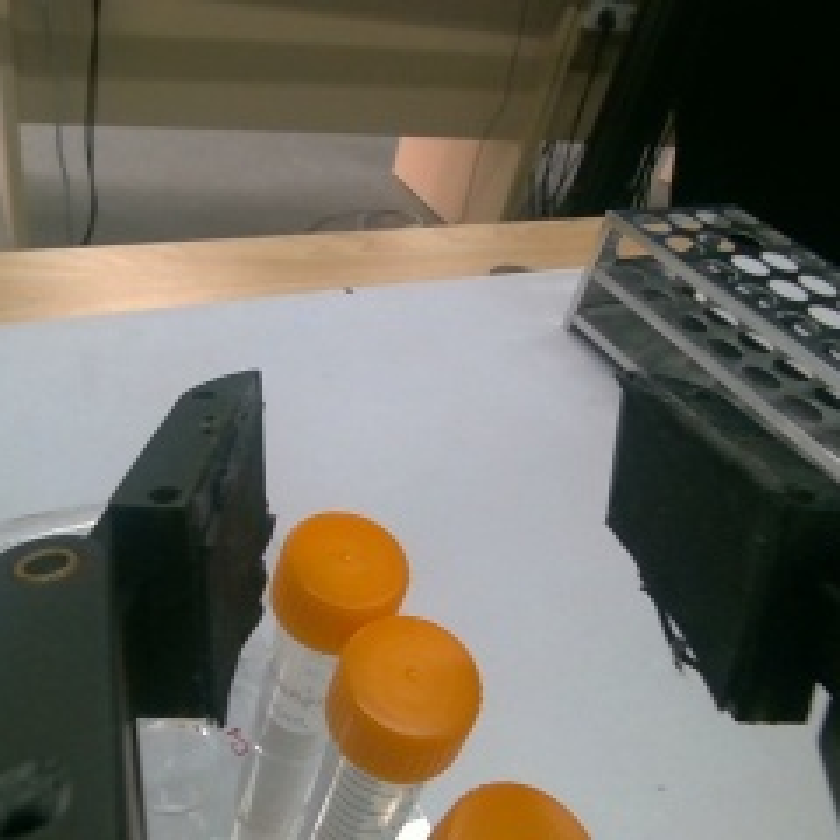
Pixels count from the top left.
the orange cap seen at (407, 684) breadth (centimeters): 2.0
